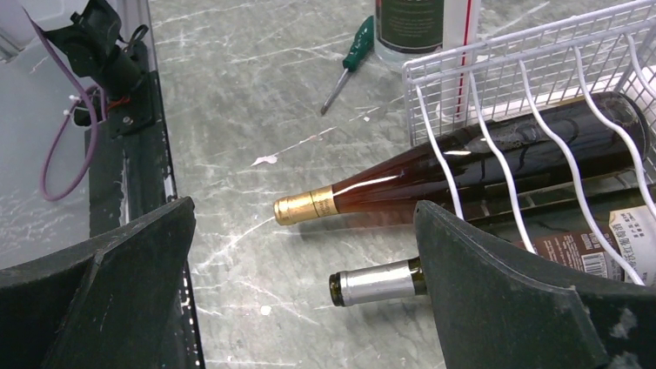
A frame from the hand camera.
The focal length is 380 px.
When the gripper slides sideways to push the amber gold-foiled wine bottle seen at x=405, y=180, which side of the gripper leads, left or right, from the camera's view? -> Right
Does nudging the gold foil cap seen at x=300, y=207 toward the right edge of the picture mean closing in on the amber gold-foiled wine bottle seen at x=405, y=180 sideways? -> Yes
